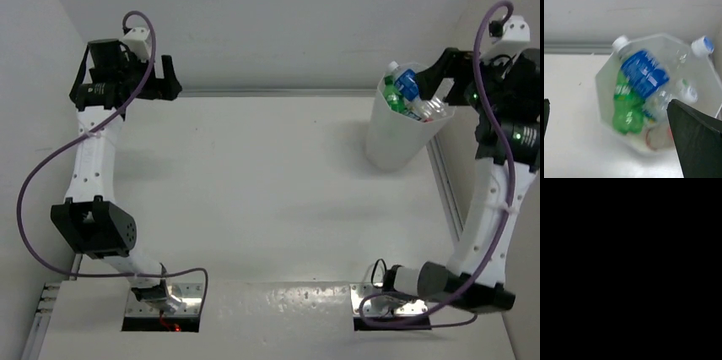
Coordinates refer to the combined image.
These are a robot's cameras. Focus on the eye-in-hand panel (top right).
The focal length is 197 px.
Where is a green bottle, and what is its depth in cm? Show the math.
Position in the image: (626, 108)
Endpoints: (614, 101), (643, 103)
Span in the image = sqrt((643 - 614)**2 + (103 - 101)**2) = 29 px
Physical span ~ 5.3 cm
Depth = focal length * physical span / span in the image = 197 * 5.3 / 29 = 36.0 cm
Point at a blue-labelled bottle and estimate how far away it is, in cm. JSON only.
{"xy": [644, 72], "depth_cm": 32.2}
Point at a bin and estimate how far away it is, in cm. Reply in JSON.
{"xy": [599, 87], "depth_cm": 36.2}
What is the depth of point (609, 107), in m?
0.366
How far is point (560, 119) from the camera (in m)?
0.629
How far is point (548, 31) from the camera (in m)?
0.761
